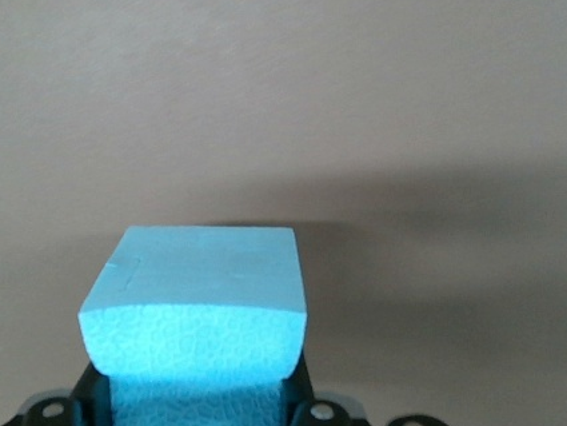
Input: Check: the held blue block at (196, 313) nearer than 23 cm to camera?
Output: Yes
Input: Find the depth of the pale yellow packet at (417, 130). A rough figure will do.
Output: Not in this picture
